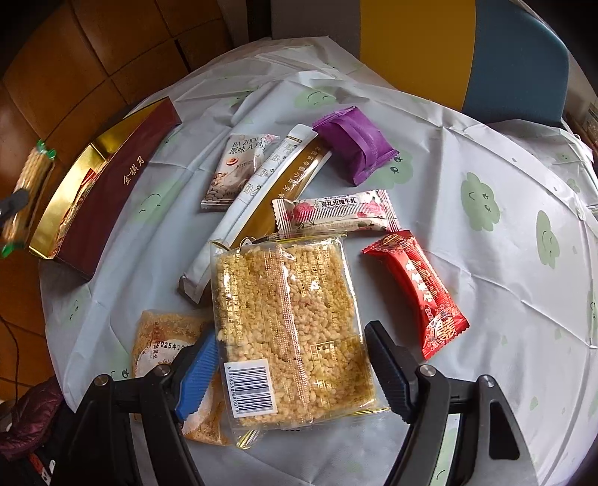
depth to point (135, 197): 21.4 cm
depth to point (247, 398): 9.0 cm
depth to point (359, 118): 16.5 cm
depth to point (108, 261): 18.1 cm
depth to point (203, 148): 22.2 cm
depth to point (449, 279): 12.8 cm
